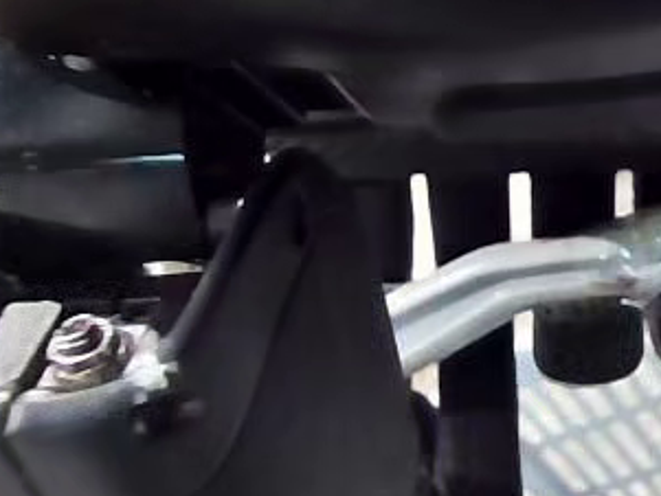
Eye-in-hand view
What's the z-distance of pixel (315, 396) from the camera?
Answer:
6.5 cm
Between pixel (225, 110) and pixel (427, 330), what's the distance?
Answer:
4.5 cm
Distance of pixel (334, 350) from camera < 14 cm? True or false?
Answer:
true
